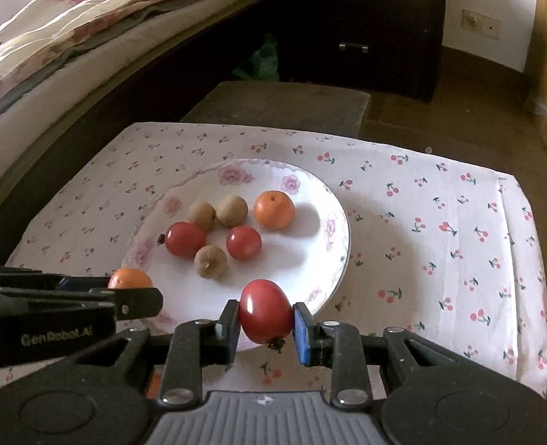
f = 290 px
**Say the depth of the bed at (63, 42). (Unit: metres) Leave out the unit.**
0.317

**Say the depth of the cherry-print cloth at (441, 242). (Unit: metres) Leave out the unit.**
0.236

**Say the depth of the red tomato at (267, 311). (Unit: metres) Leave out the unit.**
0.131

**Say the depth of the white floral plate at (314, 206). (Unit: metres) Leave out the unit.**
0.256

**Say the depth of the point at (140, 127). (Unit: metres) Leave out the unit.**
0.434

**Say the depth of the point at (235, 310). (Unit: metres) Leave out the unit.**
0.128

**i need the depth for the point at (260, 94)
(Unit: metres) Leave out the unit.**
0.463

